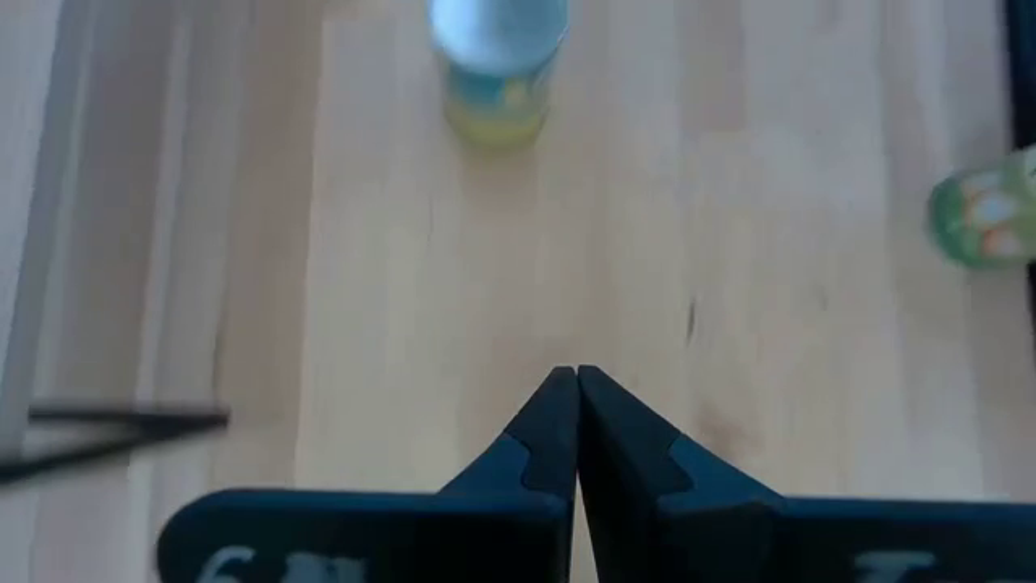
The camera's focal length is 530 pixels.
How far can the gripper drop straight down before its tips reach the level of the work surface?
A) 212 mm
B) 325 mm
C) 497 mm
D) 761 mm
A)
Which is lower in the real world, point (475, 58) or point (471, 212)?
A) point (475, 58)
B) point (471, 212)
B)
